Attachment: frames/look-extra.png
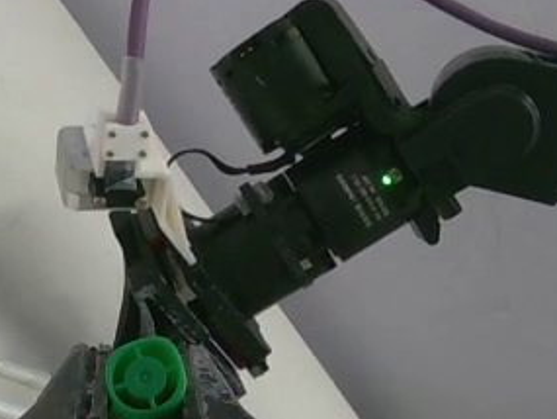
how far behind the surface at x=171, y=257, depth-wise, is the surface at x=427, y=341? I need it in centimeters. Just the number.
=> 39.7
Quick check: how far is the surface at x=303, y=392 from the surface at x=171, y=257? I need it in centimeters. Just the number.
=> 35.2
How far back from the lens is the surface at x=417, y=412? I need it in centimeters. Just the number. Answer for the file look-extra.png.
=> 77.0
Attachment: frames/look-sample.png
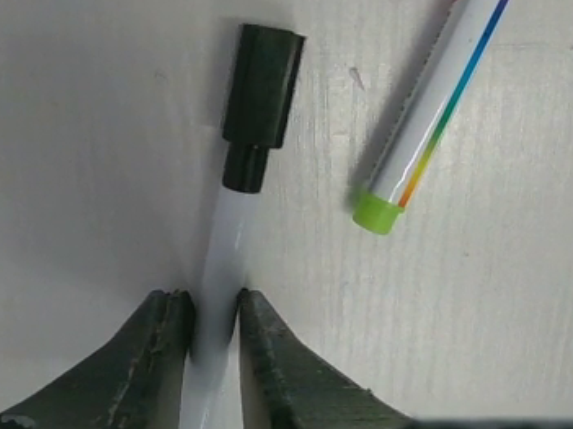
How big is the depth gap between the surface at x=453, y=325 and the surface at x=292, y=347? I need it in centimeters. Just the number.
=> 5.7
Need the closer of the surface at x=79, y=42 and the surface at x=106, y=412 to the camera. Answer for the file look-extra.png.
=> surface at x=106, y=412
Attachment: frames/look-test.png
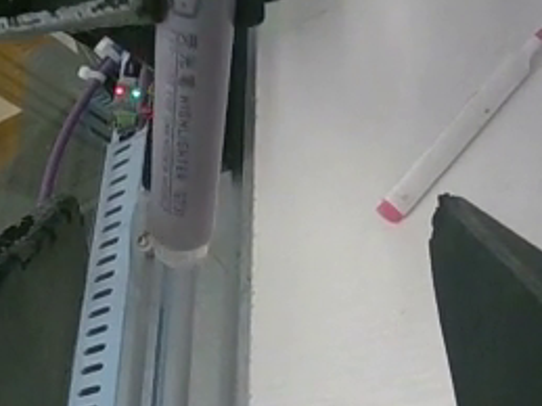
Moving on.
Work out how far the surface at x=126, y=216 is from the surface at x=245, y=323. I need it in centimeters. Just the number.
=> 12.9
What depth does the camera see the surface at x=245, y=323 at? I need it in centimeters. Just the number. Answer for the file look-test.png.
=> 40.4
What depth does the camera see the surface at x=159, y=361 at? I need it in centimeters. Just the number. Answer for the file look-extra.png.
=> 12.1
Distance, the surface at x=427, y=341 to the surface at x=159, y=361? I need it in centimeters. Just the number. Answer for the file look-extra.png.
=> 66.2
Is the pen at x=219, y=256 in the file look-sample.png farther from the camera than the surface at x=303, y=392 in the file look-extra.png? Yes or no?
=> no
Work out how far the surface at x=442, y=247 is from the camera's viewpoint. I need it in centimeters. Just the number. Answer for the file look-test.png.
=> 13.9
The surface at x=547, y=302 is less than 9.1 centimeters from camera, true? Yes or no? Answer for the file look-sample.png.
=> no
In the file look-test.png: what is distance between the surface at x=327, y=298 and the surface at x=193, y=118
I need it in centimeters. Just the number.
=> 26.6
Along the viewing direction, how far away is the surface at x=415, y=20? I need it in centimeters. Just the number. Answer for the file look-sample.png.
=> 13.8
